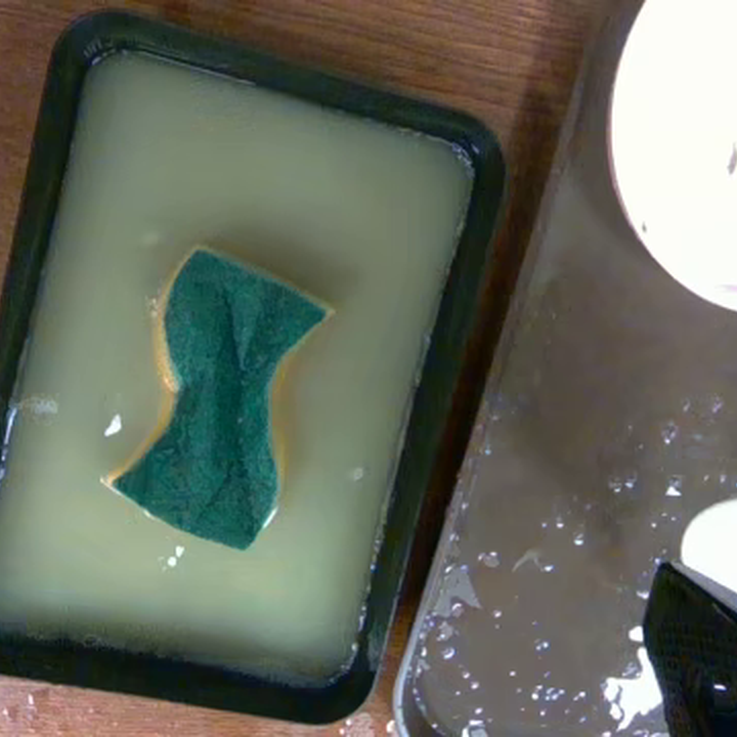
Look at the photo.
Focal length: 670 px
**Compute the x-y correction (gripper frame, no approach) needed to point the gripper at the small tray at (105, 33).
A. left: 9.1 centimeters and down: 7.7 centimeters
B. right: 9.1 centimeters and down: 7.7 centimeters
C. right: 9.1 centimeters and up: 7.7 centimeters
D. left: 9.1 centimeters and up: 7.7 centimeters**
D

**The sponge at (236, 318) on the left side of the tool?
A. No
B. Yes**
B

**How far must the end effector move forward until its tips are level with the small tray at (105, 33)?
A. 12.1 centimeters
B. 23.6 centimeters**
B

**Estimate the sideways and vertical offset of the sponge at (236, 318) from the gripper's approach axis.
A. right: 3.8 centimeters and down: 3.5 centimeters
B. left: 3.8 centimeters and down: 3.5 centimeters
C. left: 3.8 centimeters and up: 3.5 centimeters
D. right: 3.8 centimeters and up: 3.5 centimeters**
B

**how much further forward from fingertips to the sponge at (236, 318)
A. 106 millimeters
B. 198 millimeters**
B

